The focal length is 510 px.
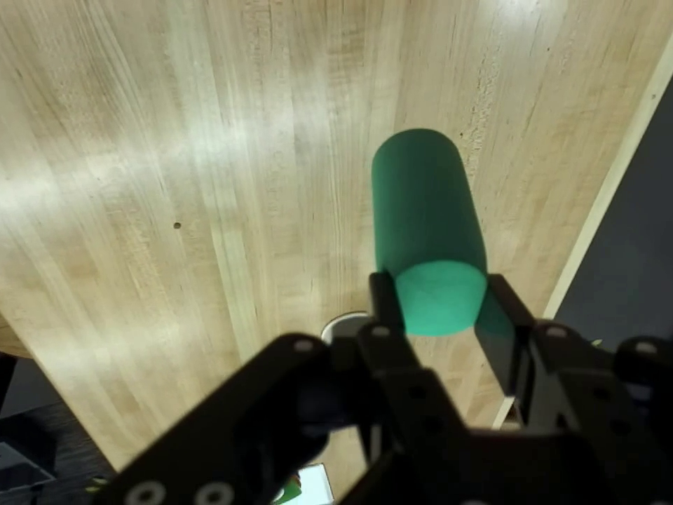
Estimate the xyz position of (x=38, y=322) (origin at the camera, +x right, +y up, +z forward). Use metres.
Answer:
(-0.292, -0.069, 0.512)

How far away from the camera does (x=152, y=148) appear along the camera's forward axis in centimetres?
39.8

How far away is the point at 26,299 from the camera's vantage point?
489 mm

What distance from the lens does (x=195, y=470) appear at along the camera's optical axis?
82 mm

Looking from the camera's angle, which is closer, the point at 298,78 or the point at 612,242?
the point at 298,78

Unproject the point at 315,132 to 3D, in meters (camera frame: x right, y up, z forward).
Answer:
(-0.017, 0.095, 0.408)

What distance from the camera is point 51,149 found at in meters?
0.39

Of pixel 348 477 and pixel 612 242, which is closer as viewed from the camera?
pixel 348 477

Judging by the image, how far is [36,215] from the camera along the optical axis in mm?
425

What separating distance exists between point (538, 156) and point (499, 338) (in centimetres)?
34.5

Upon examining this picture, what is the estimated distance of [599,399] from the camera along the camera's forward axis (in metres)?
0.09

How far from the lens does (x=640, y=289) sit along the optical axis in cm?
224.5

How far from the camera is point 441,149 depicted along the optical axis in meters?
0.20

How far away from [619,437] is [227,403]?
0.07m

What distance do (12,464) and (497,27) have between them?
2616 mm

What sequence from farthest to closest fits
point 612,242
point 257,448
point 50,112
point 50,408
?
1. point 50,408
2. point 612,242
3. point 50,112
4. point 257,448

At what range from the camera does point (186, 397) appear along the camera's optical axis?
2.117 ft

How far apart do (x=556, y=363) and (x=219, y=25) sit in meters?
0.32

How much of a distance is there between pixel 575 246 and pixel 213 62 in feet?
1.32

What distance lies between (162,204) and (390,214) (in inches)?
12.13

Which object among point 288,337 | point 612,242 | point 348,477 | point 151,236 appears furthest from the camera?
point 612,242

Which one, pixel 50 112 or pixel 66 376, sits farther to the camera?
pixel 66 376

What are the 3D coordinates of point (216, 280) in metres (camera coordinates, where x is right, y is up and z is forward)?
(-0.118, -0.027, 0.508)
